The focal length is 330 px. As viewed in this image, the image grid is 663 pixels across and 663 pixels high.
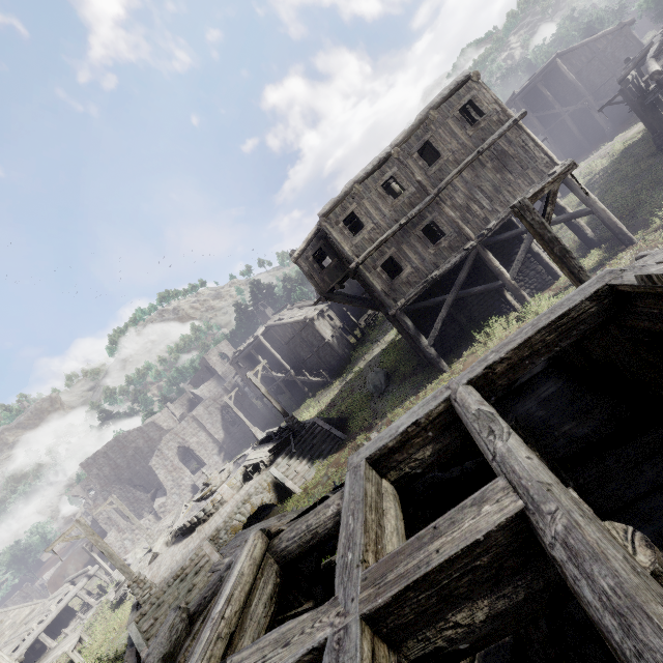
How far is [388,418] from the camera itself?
53.1 ft

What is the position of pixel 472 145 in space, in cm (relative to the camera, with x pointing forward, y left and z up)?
(1458, -622, 818)

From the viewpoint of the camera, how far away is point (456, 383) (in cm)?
496

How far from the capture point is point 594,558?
6.17ft

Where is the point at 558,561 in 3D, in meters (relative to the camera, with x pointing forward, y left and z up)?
(2.08, -1.43, -1.45)

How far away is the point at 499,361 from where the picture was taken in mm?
4727

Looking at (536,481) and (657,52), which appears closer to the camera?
(536,481)

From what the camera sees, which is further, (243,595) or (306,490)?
(306,490)

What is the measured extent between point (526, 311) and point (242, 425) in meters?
36.9

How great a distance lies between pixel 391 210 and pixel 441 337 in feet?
23.2

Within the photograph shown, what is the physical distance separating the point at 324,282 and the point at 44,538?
106257 millimetres

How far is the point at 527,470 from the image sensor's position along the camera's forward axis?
270cm

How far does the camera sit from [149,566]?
1997cm

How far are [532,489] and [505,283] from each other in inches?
567

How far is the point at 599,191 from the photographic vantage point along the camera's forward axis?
2431 cm

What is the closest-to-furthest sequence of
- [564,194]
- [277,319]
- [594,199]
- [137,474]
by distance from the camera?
1. [594,199]
2. [564,194]
3. [277,319]
4. [137,474]

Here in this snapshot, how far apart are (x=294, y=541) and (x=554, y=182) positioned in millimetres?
8999

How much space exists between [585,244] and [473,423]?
1785 centimetres

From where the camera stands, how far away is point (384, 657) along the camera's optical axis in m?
2.71

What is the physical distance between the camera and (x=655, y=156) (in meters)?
21.3

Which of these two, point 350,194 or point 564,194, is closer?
point 350,194

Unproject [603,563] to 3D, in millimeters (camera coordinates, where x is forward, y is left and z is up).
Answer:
(1832, -1503, -1280)

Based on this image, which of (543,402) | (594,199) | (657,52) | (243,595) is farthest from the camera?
(657,52)
